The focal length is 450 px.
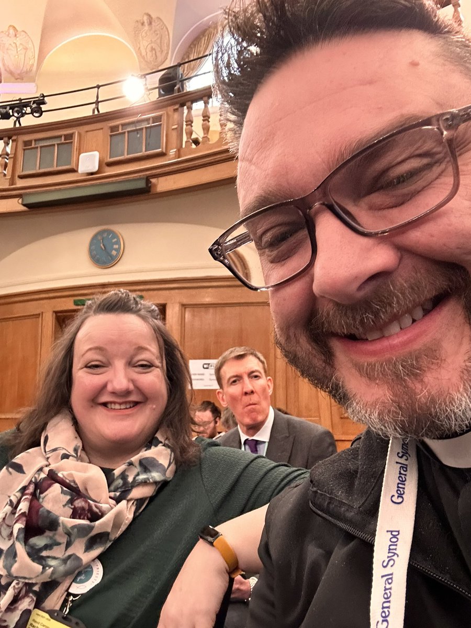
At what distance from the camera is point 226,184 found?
512 centimetres

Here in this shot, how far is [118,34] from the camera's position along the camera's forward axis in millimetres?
8898

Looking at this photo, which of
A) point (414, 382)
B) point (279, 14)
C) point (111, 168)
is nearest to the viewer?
point (414, 382)

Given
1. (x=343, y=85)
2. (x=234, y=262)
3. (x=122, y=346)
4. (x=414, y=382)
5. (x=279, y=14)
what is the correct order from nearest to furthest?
(x=414, y=382), (x=343, y=85), (x=279, y=14), (x=234, y=262), (x=122, y=346)

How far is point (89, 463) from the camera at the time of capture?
1400mm

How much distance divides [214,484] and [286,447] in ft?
4.44

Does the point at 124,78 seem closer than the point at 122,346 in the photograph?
No

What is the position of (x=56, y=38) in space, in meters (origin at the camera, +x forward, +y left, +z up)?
(8.90, 3.58, 5.50)

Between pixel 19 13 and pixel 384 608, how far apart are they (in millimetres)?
10737

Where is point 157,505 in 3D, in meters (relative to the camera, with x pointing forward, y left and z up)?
(1.34, 0.24, -0.58)

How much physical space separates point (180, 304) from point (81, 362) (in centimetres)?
400

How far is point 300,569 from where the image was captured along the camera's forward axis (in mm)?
717

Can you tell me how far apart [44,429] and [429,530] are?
1.33 meters

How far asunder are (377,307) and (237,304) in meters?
4.83

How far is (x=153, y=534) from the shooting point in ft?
4.15

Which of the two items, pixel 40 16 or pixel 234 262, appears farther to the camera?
pixel 40 16

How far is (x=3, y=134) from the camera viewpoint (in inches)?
247

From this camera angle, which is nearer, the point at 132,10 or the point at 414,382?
the point at 414,382

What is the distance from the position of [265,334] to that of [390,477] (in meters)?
4.64

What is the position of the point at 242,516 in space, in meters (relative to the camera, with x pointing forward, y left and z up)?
(1.11, -0.02, -0.51)

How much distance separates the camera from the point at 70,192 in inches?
222

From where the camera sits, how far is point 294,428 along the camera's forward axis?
2.73m

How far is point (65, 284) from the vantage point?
5859mm
